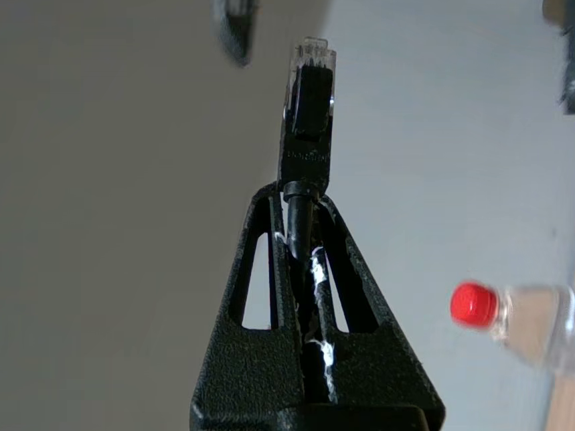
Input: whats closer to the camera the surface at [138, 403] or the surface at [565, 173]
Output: the surface at [138, 403]
